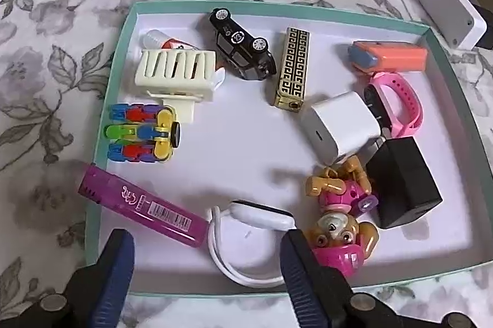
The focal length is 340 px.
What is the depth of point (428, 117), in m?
0.254
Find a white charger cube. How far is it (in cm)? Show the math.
Pixel: (338, 124)
Opposite edges: (326, 98), (354, 152)
Size in pixels = sqrt((354 - 326)**2 + (152 - 98)**2) = 61 px
Actual size ~ 4.1 cm
Distance from the camera = focal length * actual size / size in pixels = 340 * 4.1 / 61 = 22.9 cm
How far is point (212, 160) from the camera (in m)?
0.233
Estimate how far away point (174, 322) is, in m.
0.185
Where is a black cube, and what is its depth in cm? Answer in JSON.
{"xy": [403, 182], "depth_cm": 18.4}
